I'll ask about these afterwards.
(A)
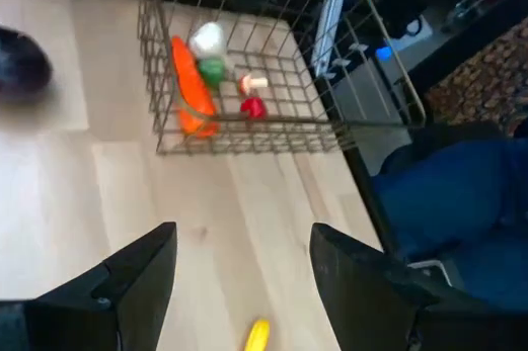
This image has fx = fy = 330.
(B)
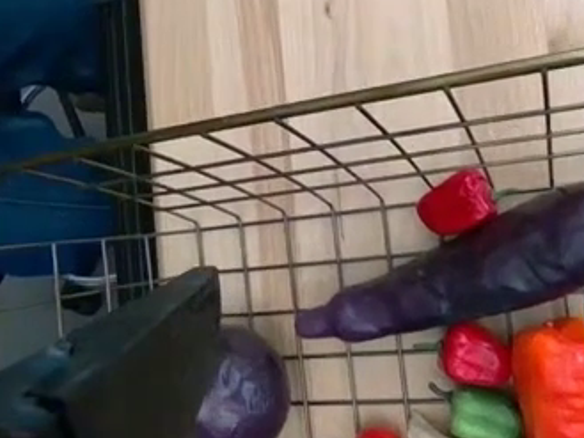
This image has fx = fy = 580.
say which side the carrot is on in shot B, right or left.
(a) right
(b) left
(a) right

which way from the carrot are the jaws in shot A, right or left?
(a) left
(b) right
(b) right

